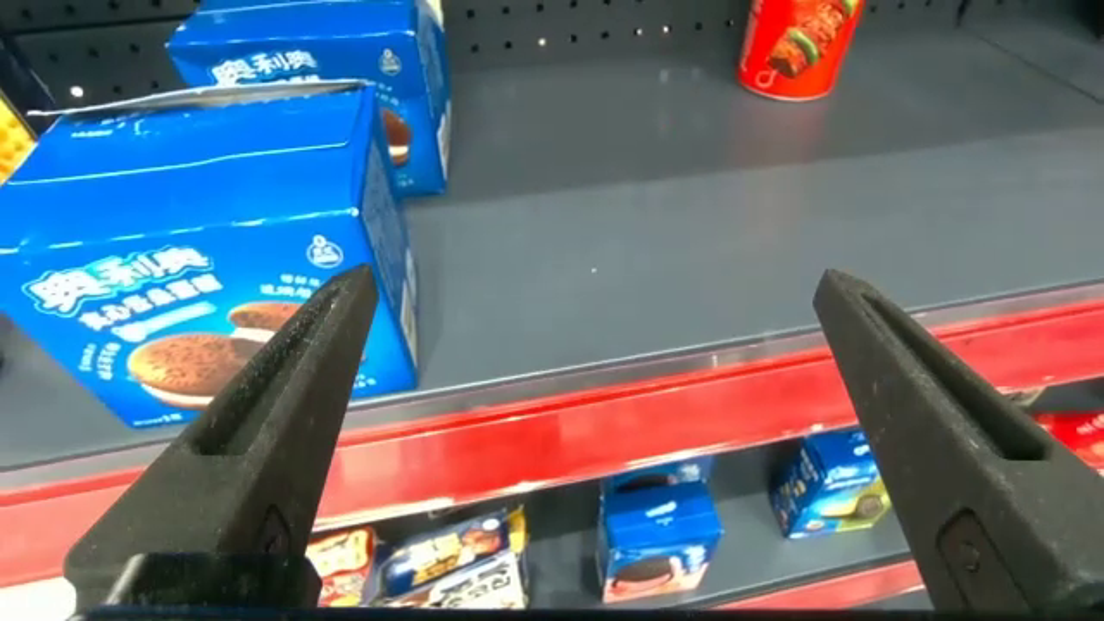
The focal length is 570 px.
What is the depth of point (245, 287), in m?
0.169
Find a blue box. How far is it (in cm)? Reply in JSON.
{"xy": [213, 188], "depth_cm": 16.3}
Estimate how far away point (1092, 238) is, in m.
0.274
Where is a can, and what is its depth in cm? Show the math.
Pixel: (799, 33)
Edge pixels: (742, 50), (846, 50)
Size in the image = 846 - 742 = 104 px
Actual size: about 6.2 cm
Distance from the camera = focal length * actual size / size in the image = 570 * 6.2 / 104 = 34.0 cm
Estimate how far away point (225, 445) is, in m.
0.080
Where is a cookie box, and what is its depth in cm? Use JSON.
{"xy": [830, 499], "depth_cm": 50.1}
